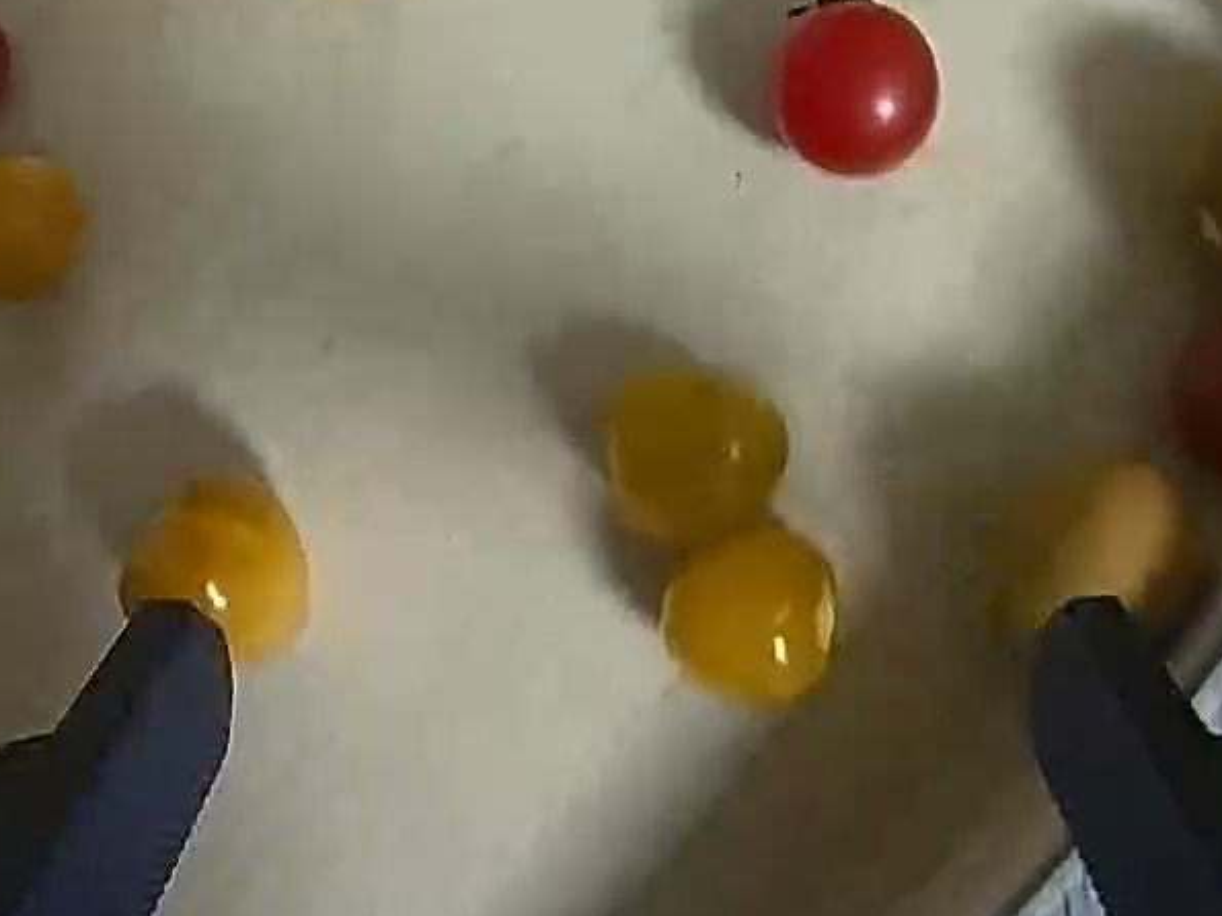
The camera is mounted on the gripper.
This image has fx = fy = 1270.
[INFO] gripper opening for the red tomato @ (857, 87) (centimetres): 2
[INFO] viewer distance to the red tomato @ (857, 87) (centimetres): 15
